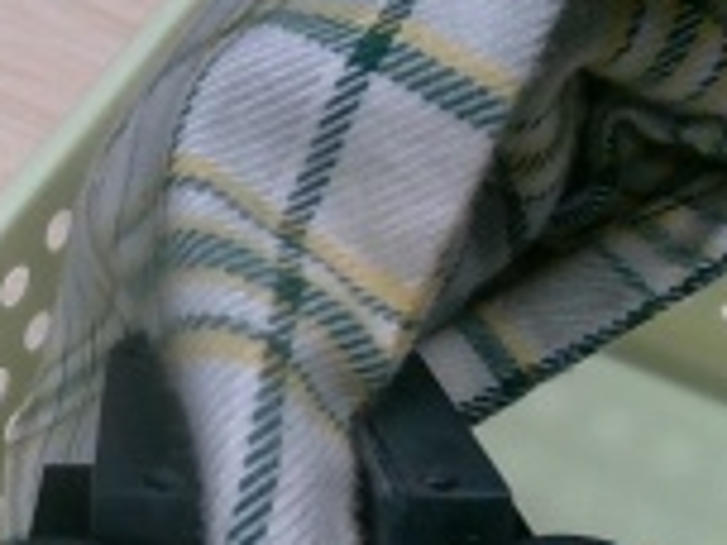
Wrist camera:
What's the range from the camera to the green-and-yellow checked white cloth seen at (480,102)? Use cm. 8.1 cm.
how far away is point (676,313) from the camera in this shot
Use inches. 10.0 in.
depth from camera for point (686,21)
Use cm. 10.1 cm.
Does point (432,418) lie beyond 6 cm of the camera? Yes.
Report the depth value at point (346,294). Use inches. 3.2 in.
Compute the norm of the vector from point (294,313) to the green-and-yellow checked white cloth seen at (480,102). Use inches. 0.8 in.
